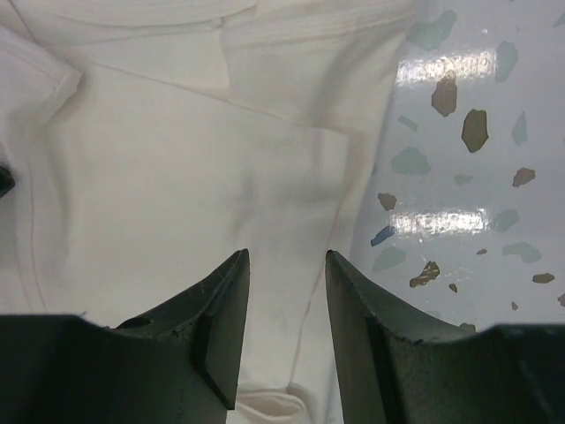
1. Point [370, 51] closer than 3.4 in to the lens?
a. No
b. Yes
a.
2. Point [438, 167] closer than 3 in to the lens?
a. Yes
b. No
b.
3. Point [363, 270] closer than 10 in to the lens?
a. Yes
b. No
a.
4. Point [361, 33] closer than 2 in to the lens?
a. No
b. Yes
a.
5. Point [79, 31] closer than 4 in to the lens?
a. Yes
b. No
b.
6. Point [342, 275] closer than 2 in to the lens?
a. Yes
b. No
b.
